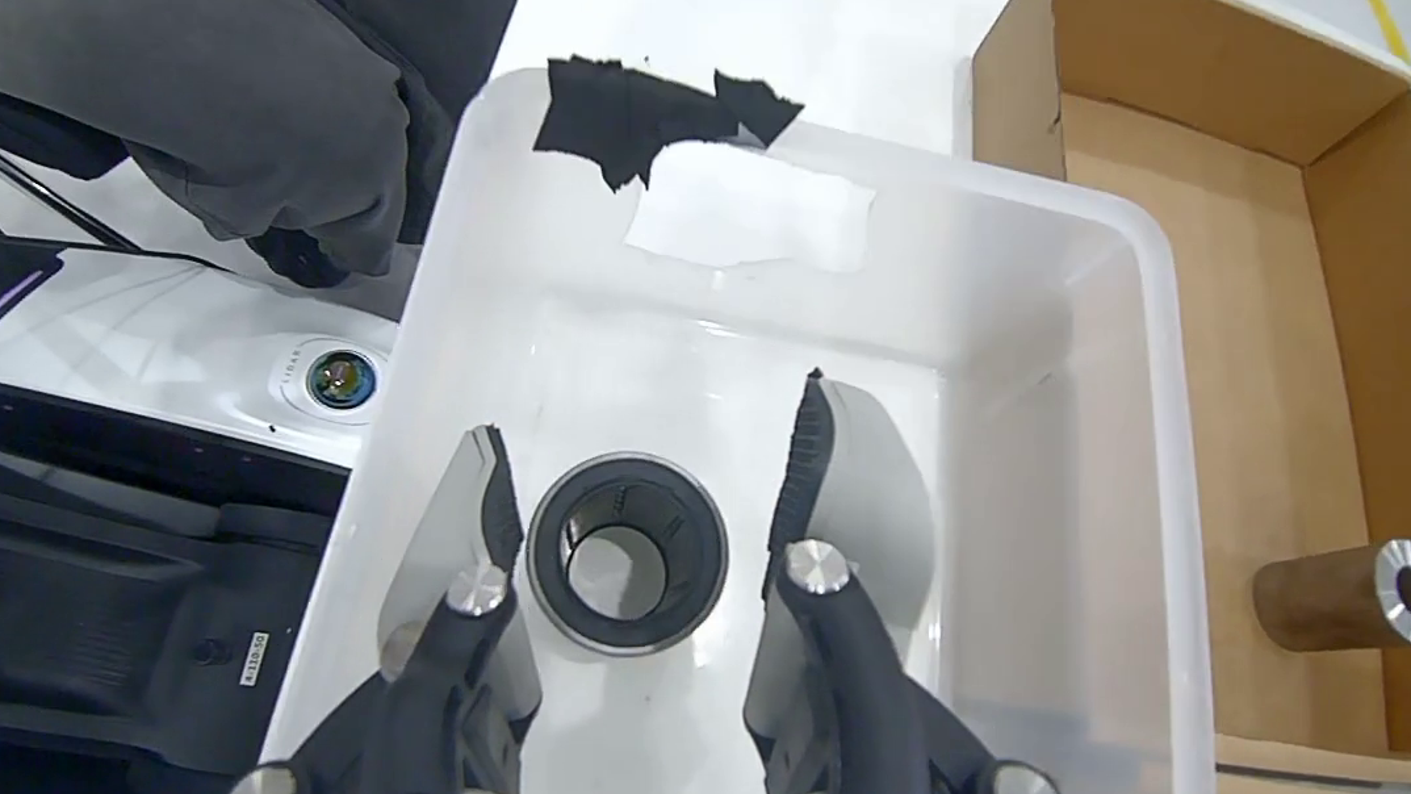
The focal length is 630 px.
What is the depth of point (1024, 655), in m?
0.188
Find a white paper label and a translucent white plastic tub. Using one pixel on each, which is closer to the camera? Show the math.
White paper label: pixel (757, 213), depth ≈ 19.8 cm
Translucent white plastic tub: pixel (1039, 208), depth ≈ 17.5 cm
Compare the depths: 17.5 < 19.8
Answer: translucent white plastic tub
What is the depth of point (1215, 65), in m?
0.289
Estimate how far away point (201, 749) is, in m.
0.461
